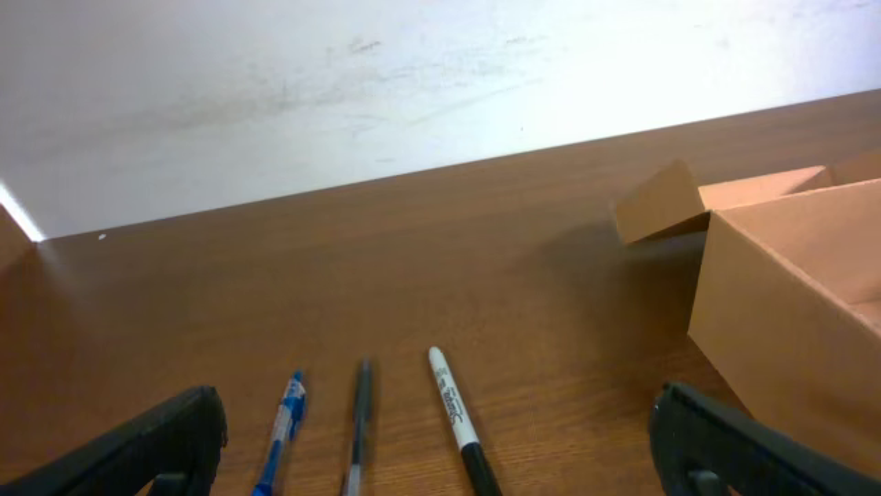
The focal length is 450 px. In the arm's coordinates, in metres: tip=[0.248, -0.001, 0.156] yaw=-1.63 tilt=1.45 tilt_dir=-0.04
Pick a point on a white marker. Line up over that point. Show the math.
White marker: at (478, 469)
Going straight down, the gripper lands: below the picture
Gap right in the picture ≈ -0.003 m
Gap up in the picture ≈ 0.080 m
Picture right, in the arm's axes = (cos(yaw), sin(yaw)) = (cos(-1.63), sin(-1.63)) = (-0.059, -0.998)
Picture up, in the arm's axes = (-sin(yaw), cos(yaw)) = (0.998, -0.059)
Move = gap right * picture right + gap up * picture up = -0.003 * (-0.059, -0.998) + 0.080 * (0.998, -0.059) = (0.080, -0.002) m
Goal = tip + move = (0.248, -0.001) + (0.080, -0.002) = (0.328, -0.003) m
Length of the move = sqrt(0.080^2 + (-0.002)^2) = 0.080 m
Lined up before moving (within 0.02 m)? 0.080 >= 0.02, so no
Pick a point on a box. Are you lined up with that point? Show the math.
Box: at (785, 328)
Going straight down, the gripper lands: below the picture
Gap right in the picture ≈ 0.158 m
Gap up in the picture ≈ 0.102 m
Picture right, in the arm's axes = (cos(yaw), sin(yaw)) = (cos(-1.63), sin(-1.63)) = (-0.059, -0.998)
Picture up, in the arm's axes = (-sin(yaw), cos(yaw)) = (0.998, -0.059)
Move = gap right * picture right + gap up * picture up = 0.158 * (-0.059, -0.998) + 0.102 * (0.998, -0.059) = (0.092, -0.164) m
Goal = tip + move = (0.248, -0.001) + (0.092, -0.164) = (0.340, -0.165) m
Length of the move = sqrt(0.092^2 + (-0.164)^2) = 0.188 m
Lined up (within 0.02 m)? 0.188 >= 0.02, so no
